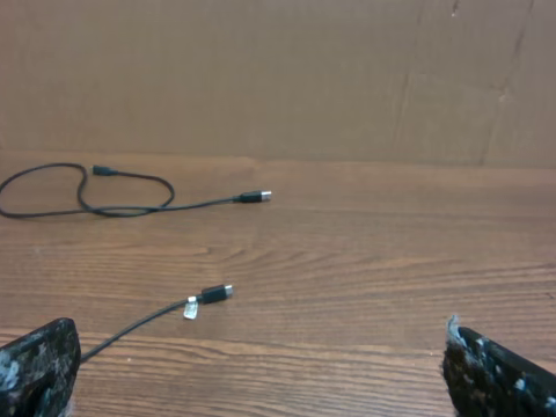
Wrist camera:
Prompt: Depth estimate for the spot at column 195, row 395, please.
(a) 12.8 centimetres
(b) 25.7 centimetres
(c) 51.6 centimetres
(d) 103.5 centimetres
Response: (b)

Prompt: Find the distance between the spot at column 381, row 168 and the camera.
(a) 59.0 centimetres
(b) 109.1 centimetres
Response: (a)

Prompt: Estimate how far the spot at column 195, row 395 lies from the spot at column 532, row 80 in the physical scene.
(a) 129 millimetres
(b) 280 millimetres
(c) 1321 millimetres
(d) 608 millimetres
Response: (d)

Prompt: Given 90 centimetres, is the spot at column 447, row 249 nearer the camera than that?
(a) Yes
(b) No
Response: (a)

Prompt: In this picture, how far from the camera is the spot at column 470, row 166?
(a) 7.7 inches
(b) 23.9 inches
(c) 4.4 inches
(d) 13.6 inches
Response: (b)

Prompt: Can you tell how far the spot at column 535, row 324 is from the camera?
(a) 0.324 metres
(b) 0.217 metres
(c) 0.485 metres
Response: (a)

